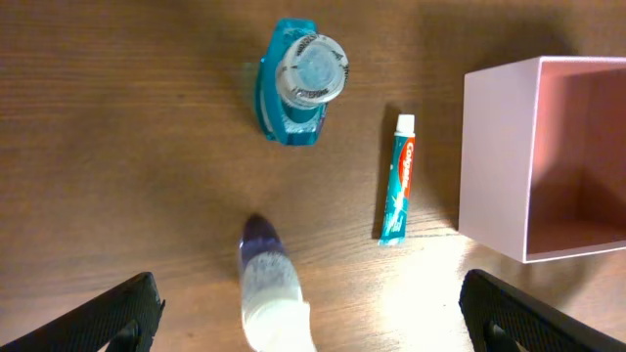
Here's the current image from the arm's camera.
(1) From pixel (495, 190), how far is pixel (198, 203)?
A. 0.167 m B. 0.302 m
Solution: B
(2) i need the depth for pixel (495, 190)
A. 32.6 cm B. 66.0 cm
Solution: A
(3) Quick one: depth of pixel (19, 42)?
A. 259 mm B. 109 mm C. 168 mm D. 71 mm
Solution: A
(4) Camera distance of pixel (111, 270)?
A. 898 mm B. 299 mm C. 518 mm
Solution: B
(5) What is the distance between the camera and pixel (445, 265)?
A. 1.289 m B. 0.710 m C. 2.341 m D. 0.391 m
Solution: D
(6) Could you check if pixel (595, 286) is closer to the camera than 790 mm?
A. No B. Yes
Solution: B
